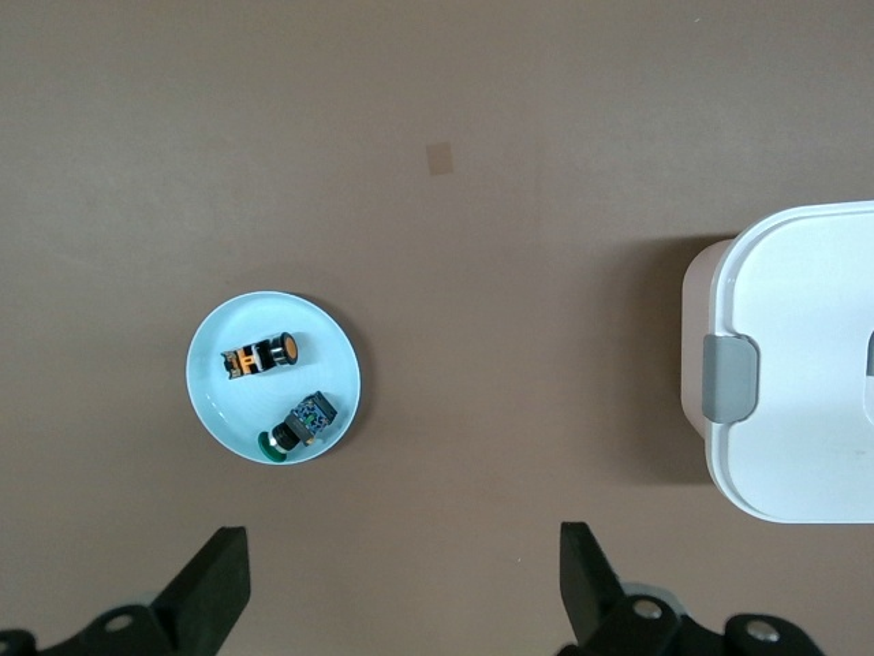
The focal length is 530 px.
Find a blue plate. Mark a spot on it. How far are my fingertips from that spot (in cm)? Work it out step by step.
Where the fingertips would meet: at (408, 534), depth ≈ 16.4 cm
Blue plate: at (221, 405), depth ≈ 57.3 cm
Forward = object depth − fingertip depth = 57.3 − 16.4 = 40.9 cm
Right of the fingertips ≈ -22.8 cm
Down from the fingertips ≈ 1.5 cm
Distance = √(forward² + right² + down²) = √(40.9² + (-22.8)² + 1.5²) = 46.8 cm
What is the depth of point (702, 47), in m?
0.481
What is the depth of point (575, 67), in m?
0.492
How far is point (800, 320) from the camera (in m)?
0.369
